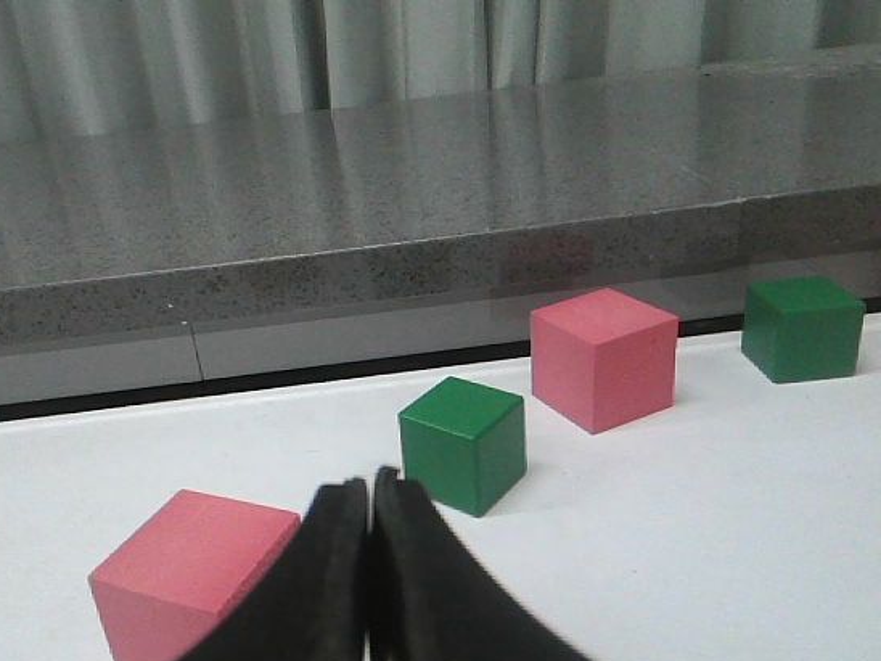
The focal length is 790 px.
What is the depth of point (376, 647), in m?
0.110
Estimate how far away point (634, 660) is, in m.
0.319
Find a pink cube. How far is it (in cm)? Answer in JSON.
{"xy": [603, 346], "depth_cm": 44.0}
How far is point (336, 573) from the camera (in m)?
0.091
